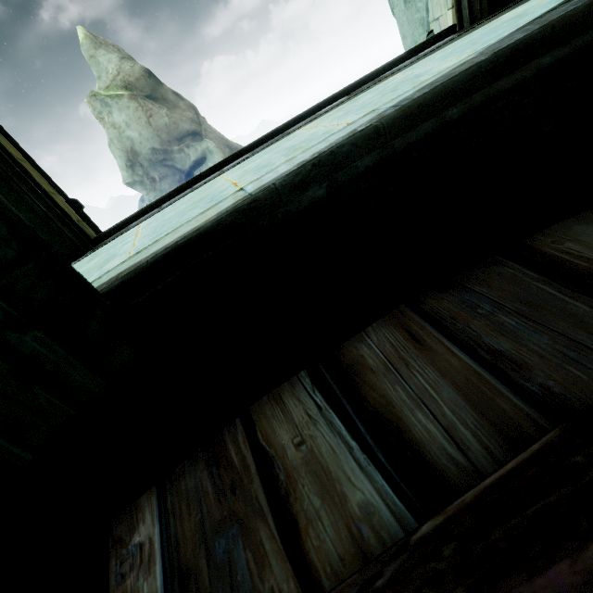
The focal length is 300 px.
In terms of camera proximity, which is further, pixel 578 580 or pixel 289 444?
pixel 289 444

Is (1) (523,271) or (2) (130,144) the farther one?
(2) (130,144)

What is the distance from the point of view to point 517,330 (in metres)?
0.84

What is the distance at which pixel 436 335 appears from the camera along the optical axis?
956 mm

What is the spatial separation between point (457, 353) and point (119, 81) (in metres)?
48.9

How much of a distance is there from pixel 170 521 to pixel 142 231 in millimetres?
2152

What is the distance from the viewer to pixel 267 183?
139 centimetres

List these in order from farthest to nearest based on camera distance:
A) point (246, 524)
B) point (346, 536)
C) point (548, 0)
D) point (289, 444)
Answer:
point (548, 0) → point (289, 444) → point (246, 524) → point (346, 536)

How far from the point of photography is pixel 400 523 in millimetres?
627

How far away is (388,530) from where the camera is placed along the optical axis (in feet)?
2.06

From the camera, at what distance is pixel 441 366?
0.87 metres

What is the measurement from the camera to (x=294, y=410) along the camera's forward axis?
0.99 metres

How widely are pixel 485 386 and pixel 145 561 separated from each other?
1040mm

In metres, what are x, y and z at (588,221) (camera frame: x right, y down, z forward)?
(1.02, -0.26, 1.03)

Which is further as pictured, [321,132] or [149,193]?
[149,193]

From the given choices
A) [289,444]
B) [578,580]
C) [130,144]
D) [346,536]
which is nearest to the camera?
[578,580]

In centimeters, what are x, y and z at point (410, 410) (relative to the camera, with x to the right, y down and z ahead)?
(31, 31, 81)

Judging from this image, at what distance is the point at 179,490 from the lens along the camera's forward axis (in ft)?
3.13

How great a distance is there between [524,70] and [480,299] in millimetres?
646

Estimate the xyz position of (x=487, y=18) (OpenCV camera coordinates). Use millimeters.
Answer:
(1795, -2603, 2781)

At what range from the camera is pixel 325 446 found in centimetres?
84

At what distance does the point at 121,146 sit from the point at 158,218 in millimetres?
44087

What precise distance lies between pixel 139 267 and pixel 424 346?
91cm
